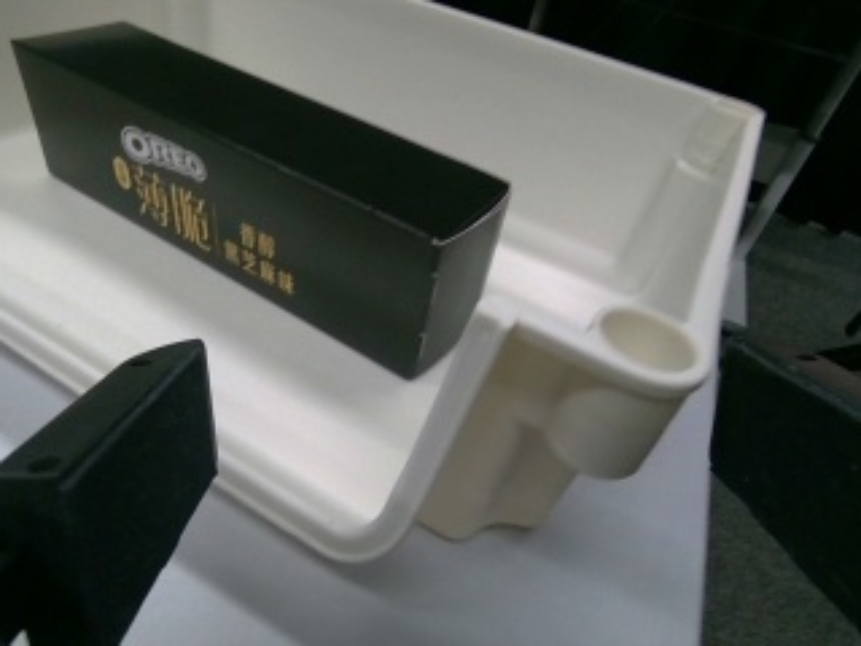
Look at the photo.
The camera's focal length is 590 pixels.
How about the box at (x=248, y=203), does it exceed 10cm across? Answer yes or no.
No
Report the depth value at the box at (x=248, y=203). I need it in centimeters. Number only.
18.6
